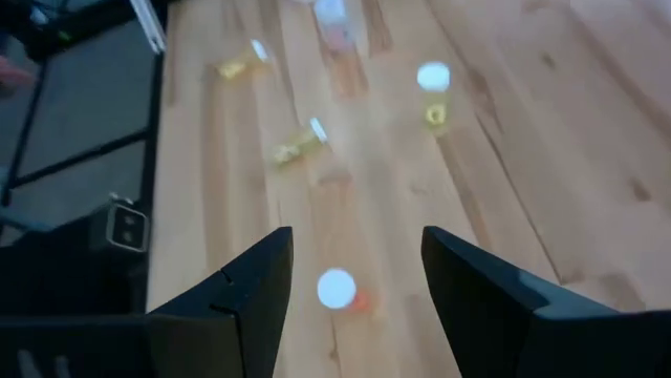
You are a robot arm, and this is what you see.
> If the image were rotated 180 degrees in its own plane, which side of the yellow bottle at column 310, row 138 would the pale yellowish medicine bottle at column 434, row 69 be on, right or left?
Left
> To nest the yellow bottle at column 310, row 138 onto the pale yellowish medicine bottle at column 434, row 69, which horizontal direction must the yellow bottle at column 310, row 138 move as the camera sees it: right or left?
Right
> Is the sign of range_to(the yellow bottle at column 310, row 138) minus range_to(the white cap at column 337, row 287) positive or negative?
Positive
